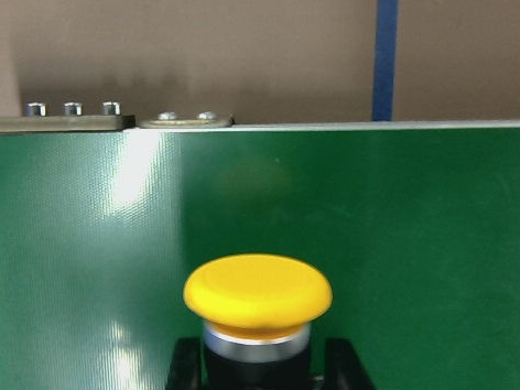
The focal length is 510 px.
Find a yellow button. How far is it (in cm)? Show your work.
Position in the image: (256, 295)
Edges: (184, 296), (332, 296)
Apparent span = 332 - 184 = 148 px
Physical span: about 4.0 cm
Distance from the camera = focal length * physical span / apparent span = 510 * 4.0 / 148 = 13.8 cm
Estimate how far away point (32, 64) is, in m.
0.26
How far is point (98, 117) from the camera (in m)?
0.19
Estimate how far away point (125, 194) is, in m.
0.19
